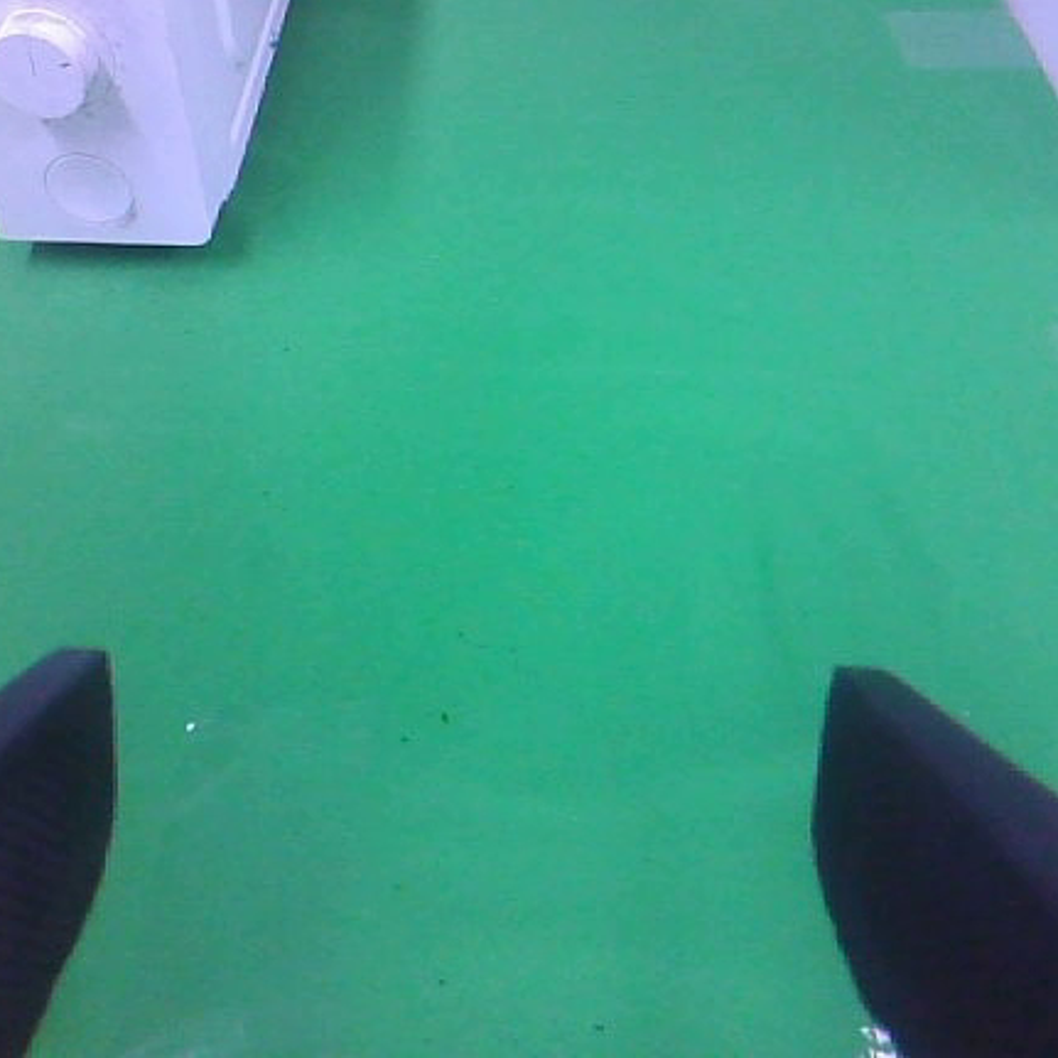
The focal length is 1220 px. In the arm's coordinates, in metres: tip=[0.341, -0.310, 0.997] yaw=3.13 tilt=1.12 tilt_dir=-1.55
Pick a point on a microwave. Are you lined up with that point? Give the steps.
Microwave: at (148, 28)
Spot straight below the gripper: below the image
Error right in the image ≈ -0.122 m
Error up in the image ≈ 0.353 m
Image right, in the arm's axes = (cos(yaw), sin(yaw)) = (cos(3.13), sin(3.13)) = (-1.000, 0.012)
Image up, in the arm's axes = (-sin(yaw), cos(yaw)) = (-0.012, -1.000)
Move = error right × image right + error up × image up = -0.122 × (-1.000, 0.012) + 0.353 × (-0.012, -1.000) = (0.118, -0.354) m
New position = tip + move = (0.341, -0.310) + (0.118, -0.354) = (0.459, -0.664) m
Length of the move = √(0.118² + (-0.354)²) = 0.373 m
Lined up (within 0.02 m)? 0.373 ≥ 0.02, so no
